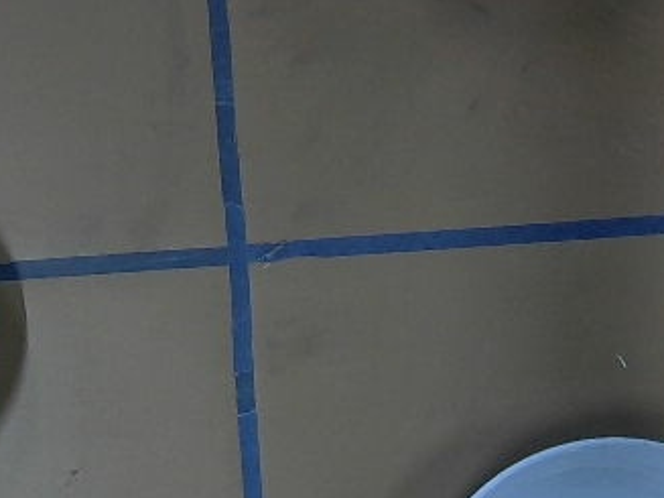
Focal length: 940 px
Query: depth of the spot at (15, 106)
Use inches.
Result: roughly 18.3 inches
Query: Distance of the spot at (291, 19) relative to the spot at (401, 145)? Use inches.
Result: roughly 3.3 inches
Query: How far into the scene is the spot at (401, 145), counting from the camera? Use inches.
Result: roughly 19.2 inches
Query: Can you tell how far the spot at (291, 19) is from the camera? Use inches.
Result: roughly 18.7 inches
